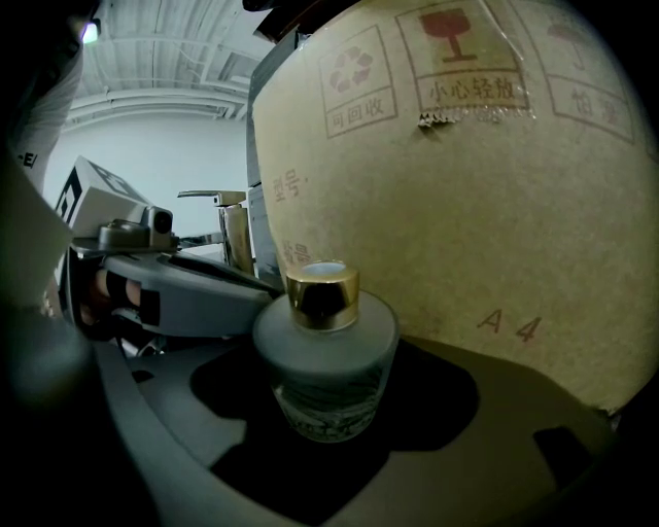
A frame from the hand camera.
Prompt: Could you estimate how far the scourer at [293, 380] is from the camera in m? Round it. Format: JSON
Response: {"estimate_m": null}

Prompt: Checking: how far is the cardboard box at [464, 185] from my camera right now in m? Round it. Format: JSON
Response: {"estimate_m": 0.05}

